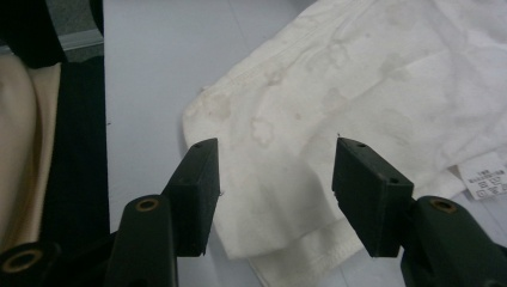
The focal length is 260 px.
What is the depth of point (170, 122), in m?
0.17
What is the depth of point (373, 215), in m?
0.07
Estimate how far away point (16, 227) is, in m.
0.20
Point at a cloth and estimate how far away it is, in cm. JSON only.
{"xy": [370, 77], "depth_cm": 18.2}
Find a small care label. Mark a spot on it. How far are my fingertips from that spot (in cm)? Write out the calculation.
Where the fingertips would meet: at (273, 158), depth ~ 11.2 cm
Small care label: at (487, 182), depth ~ 15.2 cm
Ahead = object depth - fingertip depth = 15.2 - 11.2 = 4.0 cm
Right of the fingertips ~ 12.9 cm
Down from the fingertips ~ 1.7 cm
Total distance = sqrt(ahead**2 + right**2 + down**2) = sqrt(4.0**2 + 12.9**2 + 1.7**2) = 13.6 cm
